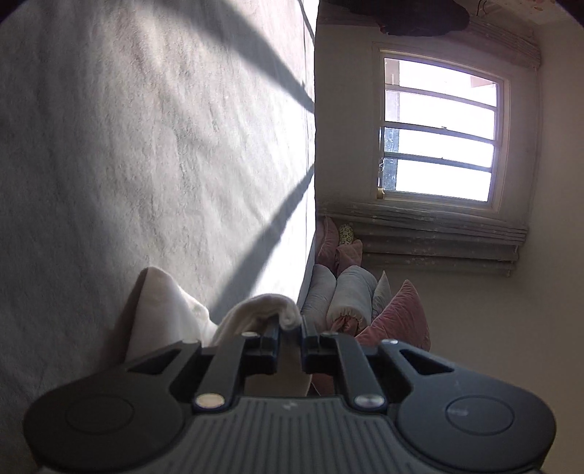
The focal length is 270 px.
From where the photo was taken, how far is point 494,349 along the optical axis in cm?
152.0

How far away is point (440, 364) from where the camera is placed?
0.071m

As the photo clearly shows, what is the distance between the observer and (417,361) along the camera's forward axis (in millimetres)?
77

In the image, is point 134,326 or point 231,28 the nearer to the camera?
point 134,326

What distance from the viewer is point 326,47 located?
5.712 feet

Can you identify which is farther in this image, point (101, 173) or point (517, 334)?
point (517, 334)

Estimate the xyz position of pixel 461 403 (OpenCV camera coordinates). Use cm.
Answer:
(4.3, 3.7, 5.1)

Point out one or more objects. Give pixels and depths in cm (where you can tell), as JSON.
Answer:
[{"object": "grey bed cover", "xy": [145, 145], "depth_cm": 12.5}, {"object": "window", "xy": [438, 134]}, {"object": "cream-white garment", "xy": [171, 313], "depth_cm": 13.3}]

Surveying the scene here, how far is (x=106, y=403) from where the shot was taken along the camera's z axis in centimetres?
5.0

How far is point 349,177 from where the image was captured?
2.258 metres

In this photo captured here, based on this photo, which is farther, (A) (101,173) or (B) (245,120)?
(B) (245,120)

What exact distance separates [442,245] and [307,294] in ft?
5.754

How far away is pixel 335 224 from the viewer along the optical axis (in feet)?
7.428

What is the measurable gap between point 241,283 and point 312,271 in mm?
1108

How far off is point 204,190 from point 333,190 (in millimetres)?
2218

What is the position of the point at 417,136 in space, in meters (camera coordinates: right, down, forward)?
(1.167, -1.106, 2.133)

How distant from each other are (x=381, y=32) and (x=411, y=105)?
72.5 cm

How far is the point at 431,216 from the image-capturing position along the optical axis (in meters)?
2.126
